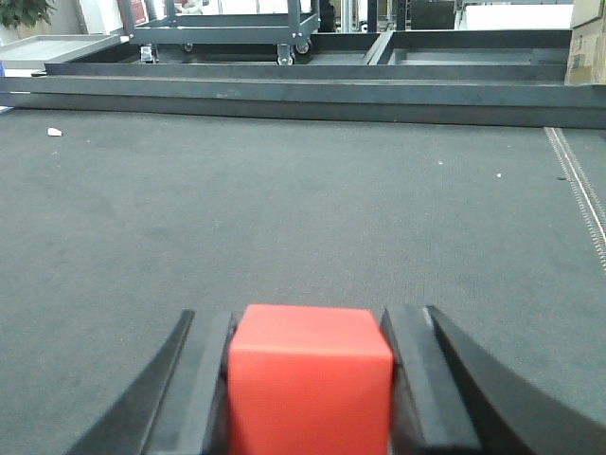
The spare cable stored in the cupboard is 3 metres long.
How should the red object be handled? Keep a steady, gentle grip on it from both sides.
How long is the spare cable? The spare cable is 3 metres long.
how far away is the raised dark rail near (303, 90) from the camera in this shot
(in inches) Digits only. 37.8
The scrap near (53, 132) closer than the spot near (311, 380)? Nope.
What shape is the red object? Blocky, with rounded corners.
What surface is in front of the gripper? A flat, dark grey surface, like a conveyor belt.
